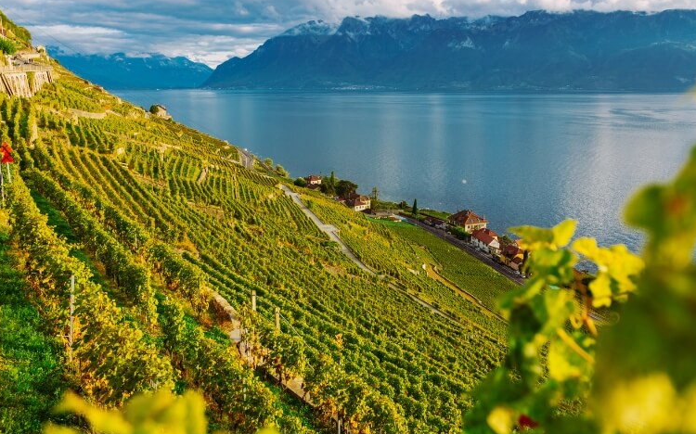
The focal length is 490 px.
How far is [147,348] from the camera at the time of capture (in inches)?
488

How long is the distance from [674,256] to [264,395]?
12855 millimetres

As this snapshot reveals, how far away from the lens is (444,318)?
1555 inches

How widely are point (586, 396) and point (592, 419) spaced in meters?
0.56

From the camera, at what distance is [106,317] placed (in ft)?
43.2

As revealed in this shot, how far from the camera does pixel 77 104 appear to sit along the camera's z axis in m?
57.0

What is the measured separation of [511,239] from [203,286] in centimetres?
6132

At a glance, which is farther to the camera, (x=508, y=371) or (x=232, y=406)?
(x=232, y=406)

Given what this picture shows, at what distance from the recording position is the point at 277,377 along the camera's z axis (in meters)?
17.3

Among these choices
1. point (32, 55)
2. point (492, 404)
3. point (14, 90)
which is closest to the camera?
point (492, 404)

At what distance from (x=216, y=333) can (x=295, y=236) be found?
28.3m

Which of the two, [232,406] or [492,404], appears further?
[232,406]

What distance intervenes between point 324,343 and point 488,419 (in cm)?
2147

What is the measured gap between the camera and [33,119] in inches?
1490

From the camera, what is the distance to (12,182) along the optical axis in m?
24.1

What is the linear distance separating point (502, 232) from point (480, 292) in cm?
2537

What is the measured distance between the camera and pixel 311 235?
52.0 meters

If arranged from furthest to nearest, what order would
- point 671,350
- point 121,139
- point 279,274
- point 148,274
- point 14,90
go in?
point 121,139 → point 14,90 → point 279,274 → point 148,274 → point 671,350

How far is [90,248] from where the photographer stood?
70.9 ft

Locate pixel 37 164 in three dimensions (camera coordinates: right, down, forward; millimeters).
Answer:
(-20599, -3508, 32562)

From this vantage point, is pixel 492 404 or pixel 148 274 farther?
pixel 148 274

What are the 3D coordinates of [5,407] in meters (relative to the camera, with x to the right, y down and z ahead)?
(-7.10, 3.94, 10.41)

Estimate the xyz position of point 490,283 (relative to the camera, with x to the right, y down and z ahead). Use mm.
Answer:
(16770, 7761, 57230)
